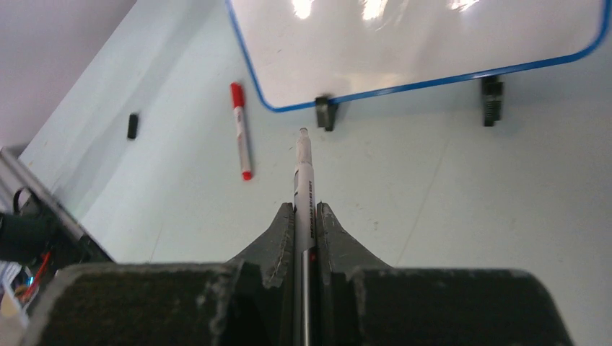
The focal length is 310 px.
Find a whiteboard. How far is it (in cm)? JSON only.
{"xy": [351, 50], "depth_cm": 27.9}
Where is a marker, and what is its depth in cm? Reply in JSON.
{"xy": [237, 89], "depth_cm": 40.0}
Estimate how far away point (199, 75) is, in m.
0.46
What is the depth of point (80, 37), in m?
0.62
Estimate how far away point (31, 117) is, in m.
0.61
